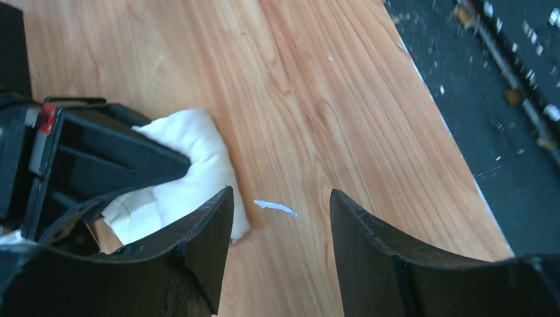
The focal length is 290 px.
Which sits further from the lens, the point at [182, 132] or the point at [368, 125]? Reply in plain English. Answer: Probably the point at [182, 132].
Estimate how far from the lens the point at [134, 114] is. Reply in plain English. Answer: Its depth is about 21.6 cm.
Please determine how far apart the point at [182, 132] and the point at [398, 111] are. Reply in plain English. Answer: approx 13.6 cm
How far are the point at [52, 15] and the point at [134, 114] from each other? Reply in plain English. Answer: roughly 23.3 cm
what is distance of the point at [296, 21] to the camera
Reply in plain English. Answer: 18.7 cm or so.
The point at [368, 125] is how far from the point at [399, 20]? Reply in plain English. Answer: Looks like 7.3 cm.
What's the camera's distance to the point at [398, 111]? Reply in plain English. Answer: The depth is 15.7 cm.
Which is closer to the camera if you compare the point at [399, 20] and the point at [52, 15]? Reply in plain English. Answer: That would be the point at [399, 20].
